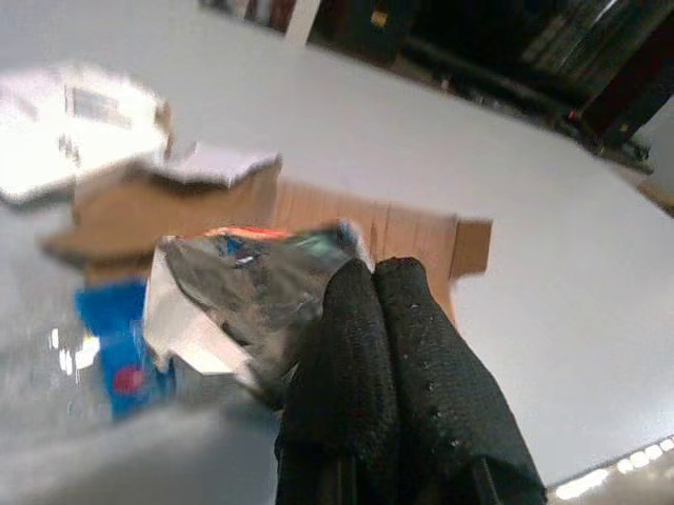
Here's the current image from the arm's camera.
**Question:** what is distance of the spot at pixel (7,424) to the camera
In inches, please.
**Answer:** ~5.8 inches.

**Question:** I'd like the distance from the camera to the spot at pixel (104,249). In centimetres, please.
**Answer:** ~21.3 centimetres.

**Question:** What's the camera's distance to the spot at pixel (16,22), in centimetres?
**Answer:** ~36.4 centimetres.

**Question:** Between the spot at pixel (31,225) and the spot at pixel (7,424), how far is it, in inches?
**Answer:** ~4.3 inches.

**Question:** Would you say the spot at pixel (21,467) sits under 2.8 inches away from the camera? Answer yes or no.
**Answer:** No.

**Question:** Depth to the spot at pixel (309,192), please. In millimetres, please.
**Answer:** ~332 millimetres.

